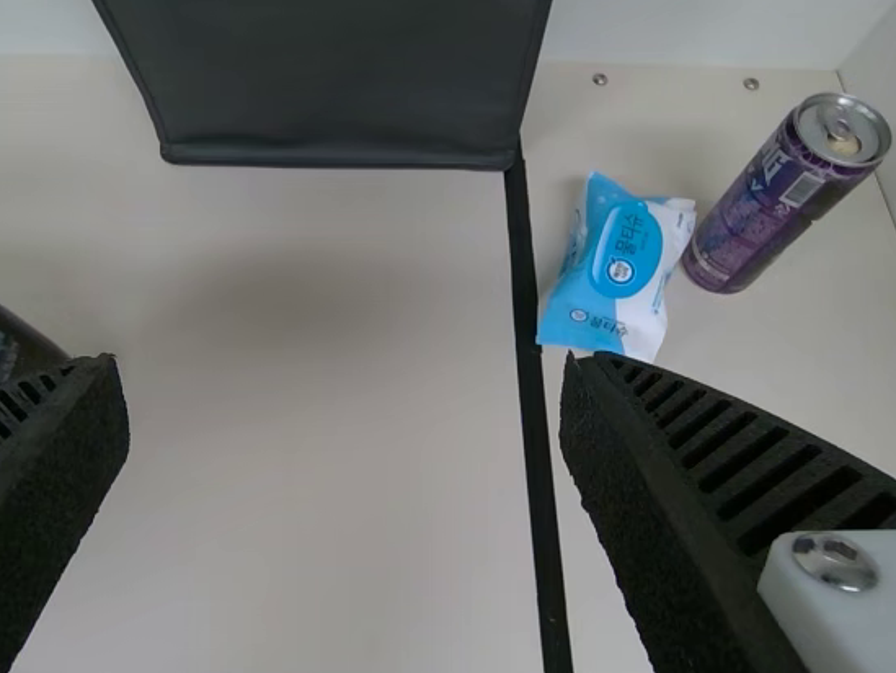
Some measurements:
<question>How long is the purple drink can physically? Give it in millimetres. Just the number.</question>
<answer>156</answer>
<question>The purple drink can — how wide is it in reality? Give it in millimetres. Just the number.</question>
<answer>52</answer>
